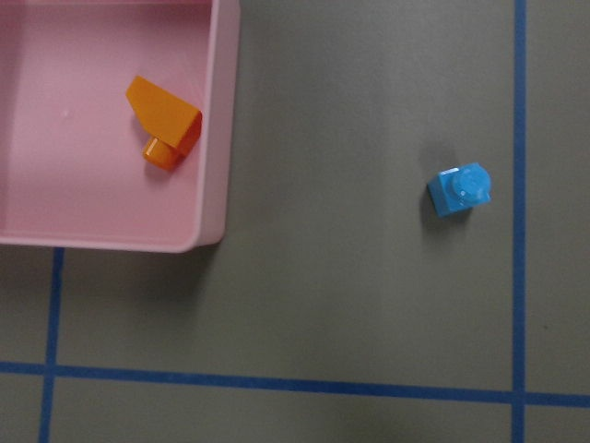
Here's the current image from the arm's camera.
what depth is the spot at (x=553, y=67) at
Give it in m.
The spot at (x=553, y=67) lies at roughly 0.364 m from the camera.
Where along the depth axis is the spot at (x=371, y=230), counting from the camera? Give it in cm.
The z-distance from the camera to the spot at (x=371, y=230) is 36.1 cm.
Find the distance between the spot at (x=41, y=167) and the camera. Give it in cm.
The range from the camera to the spot at (x=41, y=167) is 38.6 cm.
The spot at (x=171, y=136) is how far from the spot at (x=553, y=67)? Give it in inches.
Measured point to point, the spot at (x=553, y=67) and the spot at (x=171, y=136) are 12.9 in apart.
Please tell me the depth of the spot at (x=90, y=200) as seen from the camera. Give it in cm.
In this image, the depth of the spot at (x=90, y=200) is roughly 38.0 cm.
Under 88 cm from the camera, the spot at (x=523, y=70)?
yes
